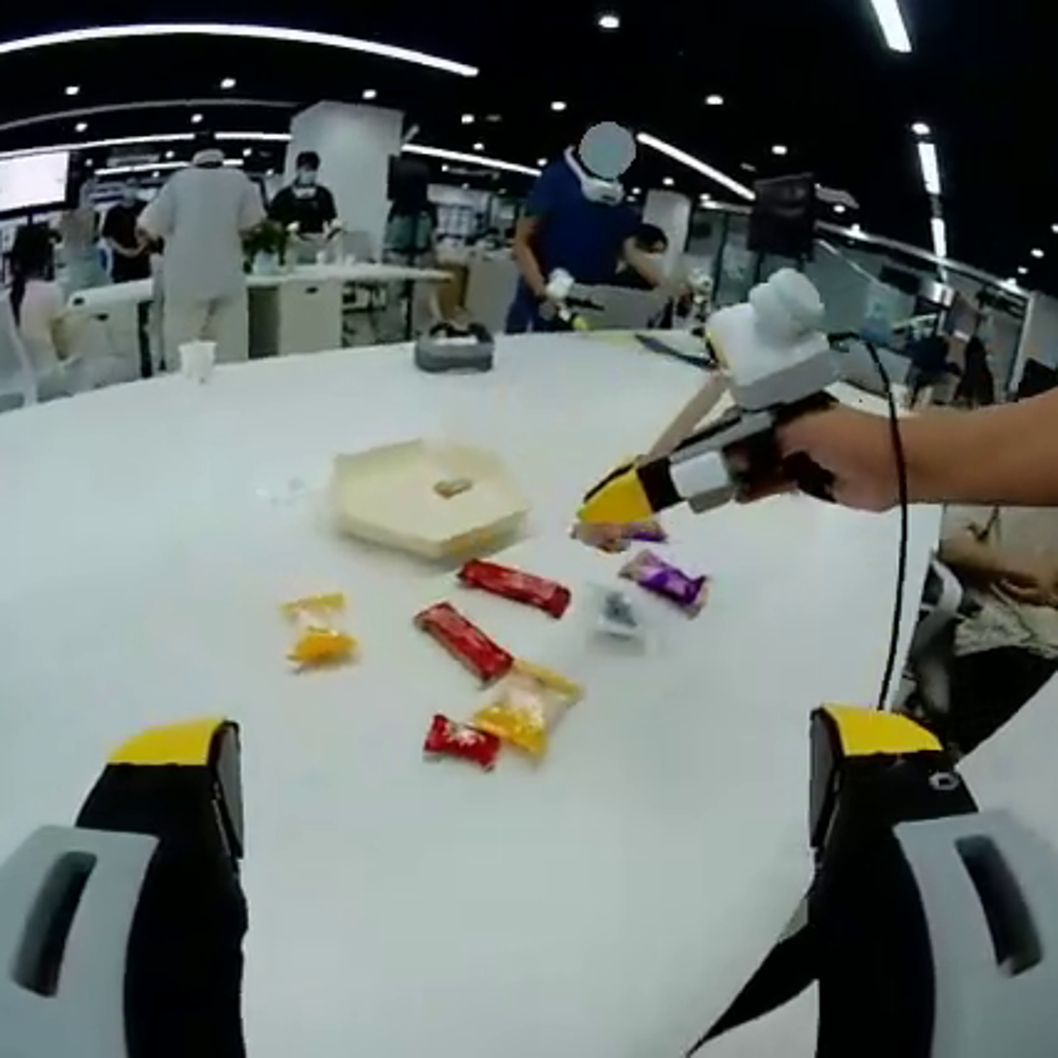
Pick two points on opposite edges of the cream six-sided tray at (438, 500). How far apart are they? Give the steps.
Actual size ≈ 20.1 cm
Opposite edges: (331, 499), (522, 499)
Size in pixels = 522 - 331 = 191 px
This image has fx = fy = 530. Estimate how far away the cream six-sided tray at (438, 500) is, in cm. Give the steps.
Depth = focal length × actual size / size in pixels = 530 × 20.1 / 191 = 55.8 cm
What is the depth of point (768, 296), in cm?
26.4
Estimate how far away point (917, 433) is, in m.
0.251
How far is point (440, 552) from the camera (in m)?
0.462
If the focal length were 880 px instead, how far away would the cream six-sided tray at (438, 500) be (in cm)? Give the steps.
Depth = focal length × actual size / size in pixels = 880 × 20.1 / 191 = 92.6 cm
